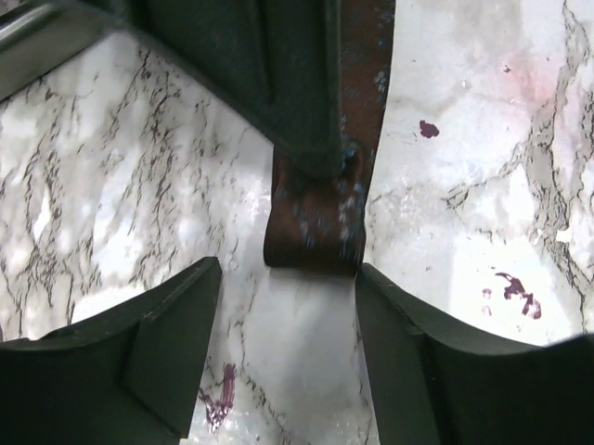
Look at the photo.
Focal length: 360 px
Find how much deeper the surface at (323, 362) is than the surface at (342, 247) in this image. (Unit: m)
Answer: 0.021 m
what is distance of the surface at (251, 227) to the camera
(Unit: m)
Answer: 0.156 m
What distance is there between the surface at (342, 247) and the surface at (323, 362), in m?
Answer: 0.053 m
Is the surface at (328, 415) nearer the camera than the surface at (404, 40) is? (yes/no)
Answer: yes
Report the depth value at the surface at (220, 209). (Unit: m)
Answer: 0.157 m
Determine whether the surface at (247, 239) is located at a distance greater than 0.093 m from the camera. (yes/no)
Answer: yes
